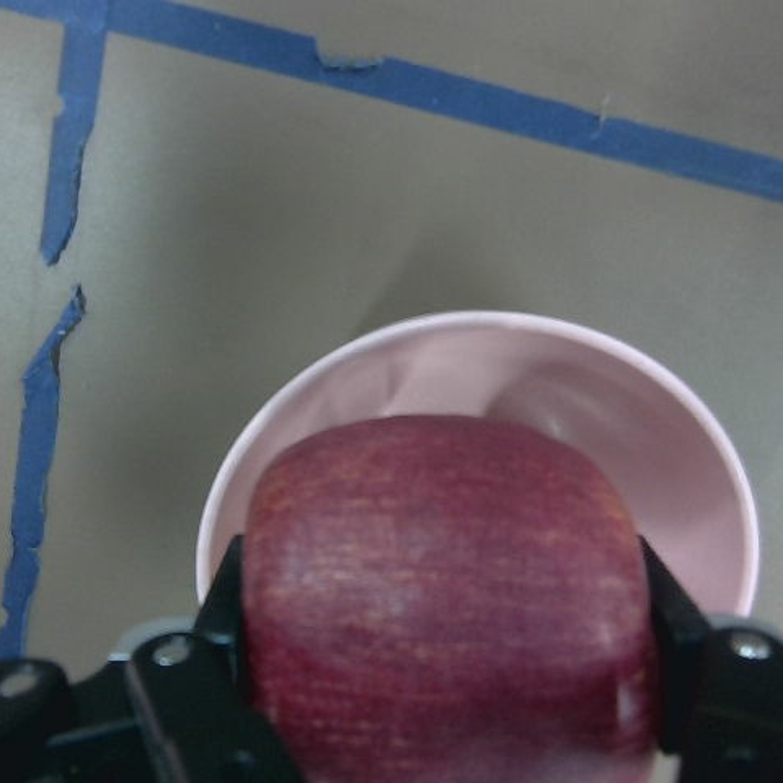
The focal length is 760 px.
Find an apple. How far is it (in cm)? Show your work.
Location: (446, 583)
Endpoints: (243, 599), (648, 599)
Apparent size = 648 - 243 = 405 px
Real size ~ 6.4 cm
Distance = focal length * real size / apparent size = 760 * 6.4 / 405 = 12.0 cm
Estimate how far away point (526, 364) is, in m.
0.196
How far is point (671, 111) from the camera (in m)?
0.185
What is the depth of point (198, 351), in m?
0.204
